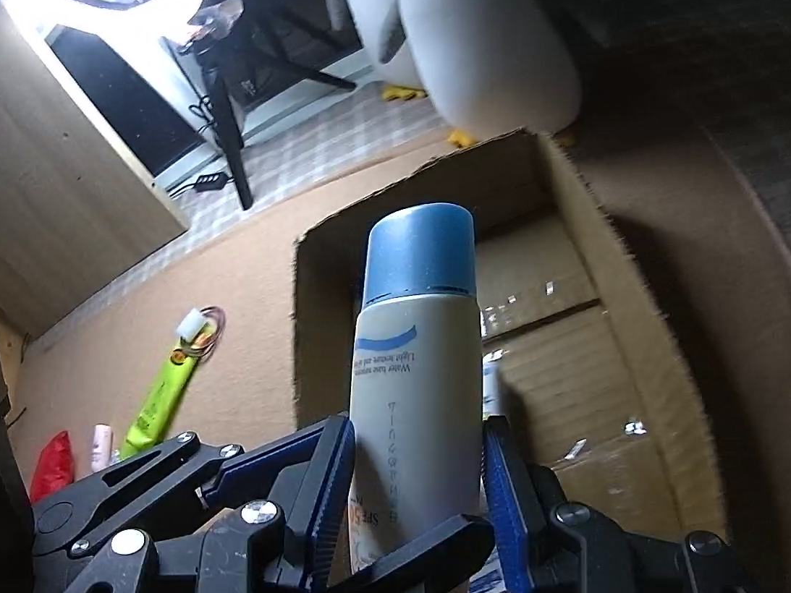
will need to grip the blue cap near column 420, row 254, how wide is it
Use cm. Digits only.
3.1
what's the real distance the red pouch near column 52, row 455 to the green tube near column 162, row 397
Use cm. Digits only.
20.7
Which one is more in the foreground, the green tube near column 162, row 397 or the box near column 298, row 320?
box
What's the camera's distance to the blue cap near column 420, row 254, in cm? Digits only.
11.6
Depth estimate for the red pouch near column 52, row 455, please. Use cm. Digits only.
37.0
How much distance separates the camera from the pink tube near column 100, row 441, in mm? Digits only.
374
